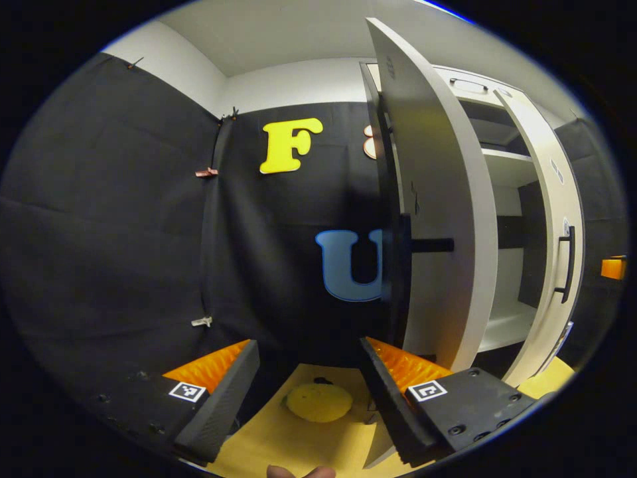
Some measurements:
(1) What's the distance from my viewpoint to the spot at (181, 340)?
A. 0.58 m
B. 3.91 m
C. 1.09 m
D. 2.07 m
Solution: A.
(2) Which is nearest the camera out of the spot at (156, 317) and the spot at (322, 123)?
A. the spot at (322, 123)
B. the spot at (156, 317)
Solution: B.
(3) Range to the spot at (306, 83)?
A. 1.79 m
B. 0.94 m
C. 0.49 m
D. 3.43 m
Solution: B.
